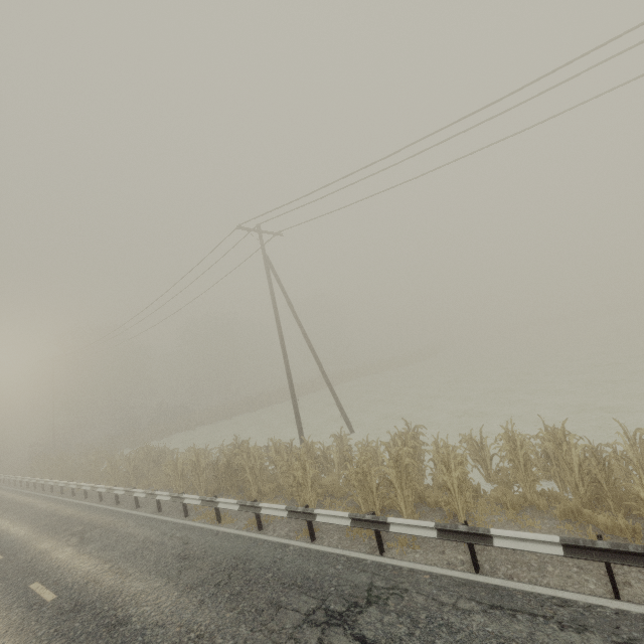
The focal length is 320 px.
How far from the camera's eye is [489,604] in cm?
508

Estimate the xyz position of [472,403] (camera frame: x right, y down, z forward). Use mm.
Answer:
(9796, 5275, 20969)

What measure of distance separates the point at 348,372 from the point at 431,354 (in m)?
15.0

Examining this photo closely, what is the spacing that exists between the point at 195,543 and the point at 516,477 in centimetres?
886

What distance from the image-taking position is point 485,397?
70.5ft

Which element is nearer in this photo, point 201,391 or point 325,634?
point 325,634

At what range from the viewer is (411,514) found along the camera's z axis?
8.01m

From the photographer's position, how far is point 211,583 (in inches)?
283

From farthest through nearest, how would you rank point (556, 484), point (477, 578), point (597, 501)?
point (556, 484) > point (597, 501) > point (477, 578)

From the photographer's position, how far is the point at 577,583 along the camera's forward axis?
207 inches

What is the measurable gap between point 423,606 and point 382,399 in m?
24.1

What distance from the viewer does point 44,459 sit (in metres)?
27.8

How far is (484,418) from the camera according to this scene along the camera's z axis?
17.2 metres

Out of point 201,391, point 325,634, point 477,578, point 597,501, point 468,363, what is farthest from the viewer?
point 201,391

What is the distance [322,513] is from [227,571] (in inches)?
99.8

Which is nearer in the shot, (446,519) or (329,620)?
(329,620)

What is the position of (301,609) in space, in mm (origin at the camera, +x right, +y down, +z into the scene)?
(-373, 5193, 5820)

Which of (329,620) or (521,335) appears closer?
(329,620)
